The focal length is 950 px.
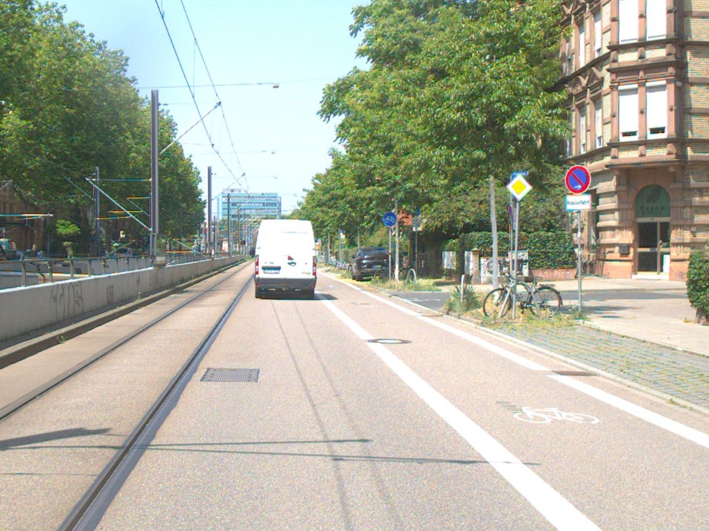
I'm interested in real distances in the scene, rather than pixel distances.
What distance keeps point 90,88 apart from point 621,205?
49.5m

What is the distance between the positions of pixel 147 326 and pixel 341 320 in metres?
4.61

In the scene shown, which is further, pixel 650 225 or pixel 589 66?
pixel 650 225

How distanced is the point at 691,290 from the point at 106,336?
1160 centimetres

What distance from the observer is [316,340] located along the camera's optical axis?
54.6ft

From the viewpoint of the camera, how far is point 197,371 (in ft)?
39.9

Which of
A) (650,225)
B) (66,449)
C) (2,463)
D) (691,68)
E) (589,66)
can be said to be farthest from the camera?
(650,225)

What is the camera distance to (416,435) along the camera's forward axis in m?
8.15

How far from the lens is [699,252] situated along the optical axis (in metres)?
19.5

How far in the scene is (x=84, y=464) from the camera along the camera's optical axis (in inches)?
264

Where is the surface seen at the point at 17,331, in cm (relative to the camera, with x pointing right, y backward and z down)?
(-539, -1491, 101)

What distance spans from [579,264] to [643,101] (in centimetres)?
880

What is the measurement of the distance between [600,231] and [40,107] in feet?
163

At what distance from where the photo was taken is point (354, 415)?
9.08 metres

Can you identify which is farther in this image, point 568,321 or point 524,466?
point 568,321

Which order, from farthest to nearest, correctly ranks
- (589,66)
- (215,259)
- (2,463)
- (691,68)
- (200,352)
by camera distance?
1. (215,259)
2. (589,66)
3. (691,68)
4. (200,352)
5. (2,463)

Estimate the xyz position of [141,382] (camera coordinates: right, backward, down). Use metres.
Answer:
(-2.47, -10.89, 1.30)

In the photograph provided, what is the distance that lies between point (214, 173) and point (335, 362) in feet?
181

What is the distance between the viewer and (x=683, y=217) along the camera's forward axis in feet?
128

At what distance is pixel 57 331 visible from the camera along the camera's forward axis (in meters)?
16.3

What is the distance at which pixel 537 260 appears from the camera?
133 ft

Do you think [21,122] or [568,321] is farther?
[21,122]

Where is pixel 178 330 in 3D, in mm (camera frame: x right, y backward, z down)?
(-3421, -18279, 1197)
